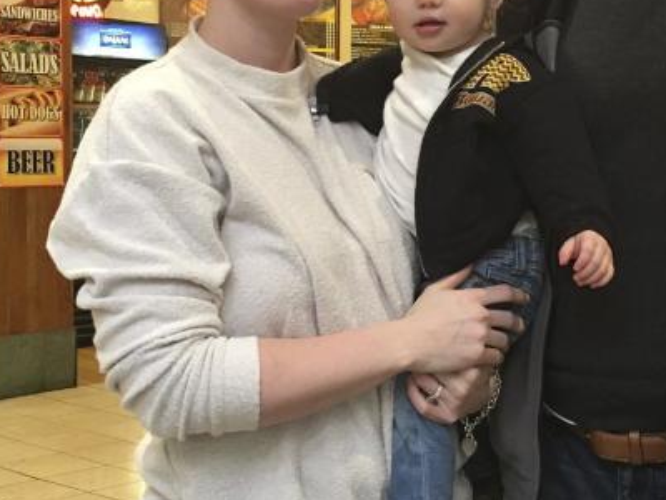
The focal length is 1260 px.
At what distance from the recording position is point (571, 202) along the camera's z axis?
1.44 m

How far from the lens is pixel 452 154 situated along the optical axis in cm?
151

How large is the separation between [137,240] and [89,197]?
0.08m

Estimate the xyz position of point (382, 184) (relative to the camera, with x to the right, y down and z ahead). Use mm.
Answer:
(62, -83, 1589)

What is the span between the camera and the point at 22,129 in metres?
6.89

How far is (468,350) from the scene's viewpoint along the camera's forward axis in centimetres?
139

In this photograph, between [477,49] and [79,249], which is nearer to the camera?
[79,249]

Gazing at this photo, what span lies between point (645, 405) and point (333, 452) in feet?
1.23

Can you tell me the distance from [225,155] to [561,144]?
15.5 inches

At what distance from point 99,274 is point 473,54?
23.2 inches

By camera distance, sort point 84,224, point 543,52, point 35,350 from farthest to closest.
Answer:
point 35,350, point 543,52, point 84,224

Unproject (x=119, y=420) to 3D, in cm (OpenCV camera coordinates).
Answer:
(-107, 86, 647)

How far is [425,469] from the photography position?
55.6 inches

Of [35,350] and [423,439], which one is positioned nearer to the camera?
[423,439]

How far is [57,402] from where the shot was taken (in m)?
6.91

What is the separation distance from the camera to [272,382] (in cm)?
132

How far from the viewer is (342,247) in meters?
1.45

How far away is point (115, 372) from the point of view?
1.35 m

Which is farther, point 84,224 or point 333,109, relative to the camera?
point 333,109

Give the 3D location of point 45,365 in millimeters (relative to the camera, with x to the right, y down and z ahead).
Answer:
(-1582, 636, 7130)

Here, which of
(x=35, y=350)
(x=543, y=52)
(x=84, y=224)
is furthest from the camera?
(x=35, y=350)

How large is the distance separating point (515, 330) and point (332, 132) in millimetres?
345

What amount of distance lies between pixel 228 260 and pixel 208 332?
9 centimetres
